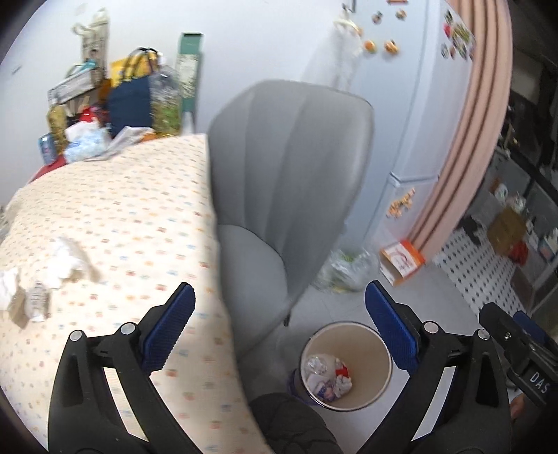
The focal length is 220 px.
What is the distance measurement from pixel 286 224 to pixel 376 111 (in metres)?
0.668

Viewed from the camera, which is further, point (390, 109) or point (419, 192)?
point (419, 192)

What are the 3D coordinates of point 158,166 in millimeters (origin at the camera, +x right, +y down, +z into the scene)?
(-240, -114, 372)

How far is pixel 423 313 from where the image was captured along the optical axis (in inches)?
36.61

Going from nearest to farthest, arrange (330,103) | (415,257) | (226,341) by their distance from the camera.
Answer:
1. (226,341)
2. (330,103)
3. (415,257)

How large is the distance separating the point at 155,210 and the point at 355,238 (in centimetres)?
103.5

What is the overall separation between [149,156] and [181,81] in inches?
20.19

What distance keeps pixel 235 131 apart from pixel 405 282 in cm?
119.9

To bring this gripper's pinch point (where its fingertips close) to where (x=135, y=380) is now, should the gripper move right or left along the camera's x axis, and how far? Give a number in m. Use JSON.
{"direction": "left", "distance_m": 0.041}

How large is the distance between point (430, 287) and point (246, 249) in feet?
3.882

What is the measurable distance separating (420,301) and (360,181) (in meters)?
1.062

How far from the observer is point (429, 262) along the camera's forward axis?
122.4cm

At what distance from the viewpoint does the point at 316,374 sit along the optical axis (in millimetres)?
564

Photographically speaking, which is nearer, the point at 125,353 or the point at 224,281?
the point at 125,353

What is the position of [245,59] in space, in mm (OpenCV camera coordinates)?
(-148, -735, 750)

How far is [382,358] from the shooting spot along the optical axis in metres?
0.442

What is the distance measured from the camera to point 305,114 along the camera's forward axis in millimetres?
477

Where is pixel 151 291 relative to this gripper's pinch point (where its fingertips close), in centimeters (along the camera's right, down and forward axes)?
(-12.9, 3.4, 5.1)

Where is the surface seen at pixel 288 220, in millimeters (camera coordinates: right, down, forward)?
(26, -8, 555)

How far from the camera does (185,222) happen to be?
263mm

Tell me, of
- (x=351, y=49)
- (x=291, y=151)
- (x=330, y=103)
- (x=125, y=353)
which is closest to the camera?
(x=125, y=353)

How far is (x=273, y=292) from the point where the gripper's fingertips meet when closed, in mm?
422

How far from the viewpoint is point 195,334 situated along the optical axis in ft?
0.525

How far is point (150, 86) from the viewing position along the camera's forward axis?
1.325ft

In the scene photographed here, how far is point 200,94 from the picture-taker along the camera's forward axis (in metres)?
0.793

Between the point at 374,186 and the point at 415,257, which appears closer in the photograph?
the point at 374,186

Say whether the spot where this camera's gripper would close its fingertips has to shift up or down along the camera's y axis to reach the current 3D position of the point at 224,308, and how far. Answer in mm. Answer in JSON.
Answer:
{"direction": "down", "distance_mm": 58}
